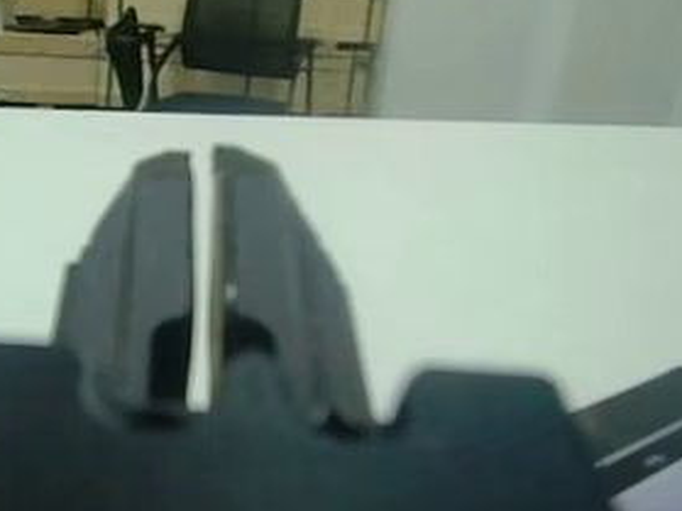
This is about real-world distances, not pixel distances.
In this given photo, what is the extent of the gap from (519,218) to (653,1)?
2.72 meters

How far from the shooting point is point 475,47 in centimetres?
275.7

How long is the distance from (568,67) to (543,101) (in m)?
0.14

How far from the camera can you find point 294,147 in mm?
542

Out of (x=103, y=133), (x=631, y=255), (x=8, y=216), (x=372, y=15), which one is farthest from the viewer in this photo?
(x=372, y=15)

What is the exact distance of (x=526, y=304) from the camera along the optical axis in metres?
0.32

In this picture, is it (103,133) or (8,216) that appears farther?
(103,133)

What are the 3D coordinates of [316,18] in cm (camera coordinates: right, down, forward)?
(-9.3, -92.2, 280.1)

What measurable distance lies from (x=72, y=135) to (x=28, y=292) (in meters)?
0.27

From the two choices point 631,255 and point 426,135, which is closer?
point 631,255

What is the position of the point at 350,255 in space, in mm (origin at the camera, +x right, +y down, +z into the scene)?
(4, 0, 350)

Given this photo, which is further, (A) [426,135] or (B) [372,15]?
(B) [372,15]

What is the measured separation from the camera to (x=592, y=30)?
2.81m

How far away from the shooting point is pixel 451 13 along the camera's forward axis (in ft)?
8.84

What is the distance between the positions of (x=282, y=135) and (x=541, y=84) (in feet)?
8.08

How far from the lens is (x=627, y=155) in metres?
0.65

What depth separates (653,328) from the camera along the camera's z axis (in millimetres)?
318

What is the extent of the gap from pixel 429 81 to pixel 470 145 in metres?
2.24

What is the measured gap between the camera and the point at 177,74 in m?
2.50

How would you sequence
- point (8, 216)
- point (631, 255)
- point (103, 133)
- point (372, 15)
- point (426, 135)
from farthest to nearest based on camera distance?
point (372, 15), point (426, 135), point (103, 133), point (631, 255), point (8, 216)

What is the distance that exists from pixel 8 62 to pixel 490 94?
5.840 ft

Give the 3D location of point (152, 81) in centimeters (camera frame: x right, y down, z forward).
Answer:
(-63.4, -59.4, 237.3)

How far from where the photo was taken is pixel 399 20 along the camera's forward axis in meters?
2.67
